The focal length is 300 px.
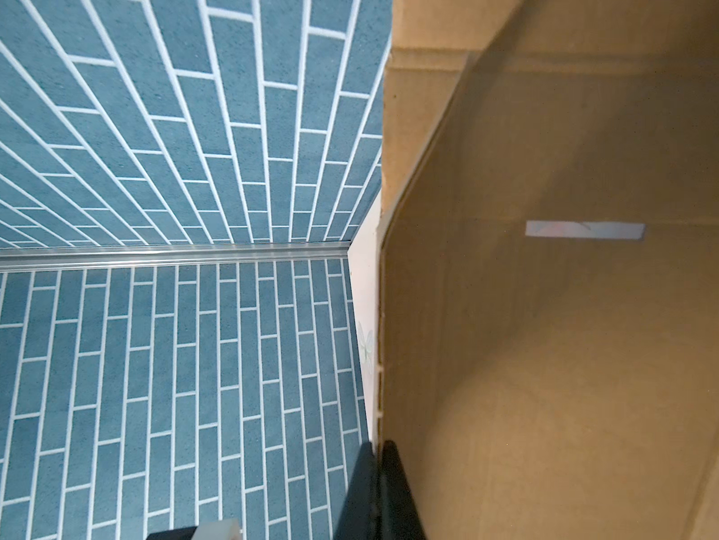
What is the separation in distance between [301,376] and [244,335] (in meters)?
0.153

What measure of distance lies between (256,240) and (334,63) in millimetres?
459

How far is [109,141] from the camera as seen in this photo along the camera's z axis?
0.391 metres

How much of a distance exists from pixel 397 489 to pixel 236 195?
53.3 cm

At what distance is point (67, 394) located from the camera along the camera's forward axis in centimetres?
58.2

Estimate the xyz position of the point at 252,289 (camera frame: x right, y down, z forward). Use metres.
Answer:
(-0.246, 0.044, 0.717)

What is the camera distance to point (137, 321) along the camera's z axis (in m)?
0.643

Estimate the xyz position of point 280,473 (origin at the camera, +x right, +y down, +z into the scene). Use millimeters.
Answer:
(-162, 394, 621)

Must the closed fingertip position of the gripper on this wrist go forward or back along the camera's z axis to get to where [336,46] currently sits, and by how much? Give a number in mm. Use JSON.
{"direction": "forward", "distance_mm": 214}

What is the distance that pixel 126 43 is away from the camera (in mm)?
288

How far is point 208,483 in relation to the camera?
23.21 inches

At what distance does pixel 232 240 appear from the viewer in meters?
0.693

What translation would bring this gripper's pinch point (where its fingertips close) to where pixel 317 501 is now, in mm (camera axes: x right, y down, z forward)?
(-91, 398, 529)

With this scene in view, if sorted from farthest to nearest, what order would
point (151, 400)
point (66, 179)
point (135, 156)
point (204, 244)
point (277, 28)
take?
point (204, 244) → point (151, 400) → point (66, 179) → point (135, 156) → point (277, 28)

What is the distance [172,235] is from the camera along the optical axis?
2.080ft

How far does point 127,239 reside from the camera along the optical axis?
62.8 centimetres

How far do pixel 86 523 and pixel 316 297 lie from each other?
0.549 m

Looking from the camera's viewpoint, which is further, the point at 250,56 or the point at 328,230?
the point at 328,230

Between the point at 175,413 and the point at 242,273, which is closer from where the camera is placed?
the point at 175,413

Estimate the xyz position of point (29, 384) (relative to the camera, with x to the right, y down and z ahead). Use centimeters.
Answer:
(-59.7, 19.5, 57.5)

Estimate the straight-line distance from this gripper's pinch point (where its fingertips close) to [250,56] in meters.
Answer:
0.346

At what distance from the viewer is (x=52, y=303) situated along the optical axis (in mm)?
620

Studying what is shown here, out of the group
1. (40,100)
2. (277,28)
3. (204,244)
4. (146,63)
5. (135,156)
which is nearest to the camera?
(277,28)

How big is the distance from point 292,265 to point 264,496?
1.513ft

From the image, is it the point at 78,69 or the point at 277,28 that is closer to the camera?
the point at 277,28

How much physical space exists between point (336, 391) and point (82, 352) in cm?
50.1

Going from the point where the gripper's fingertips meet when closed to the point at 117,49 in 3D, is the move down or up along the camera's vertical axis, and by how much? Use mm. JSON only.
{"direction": "up", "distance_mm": 238}
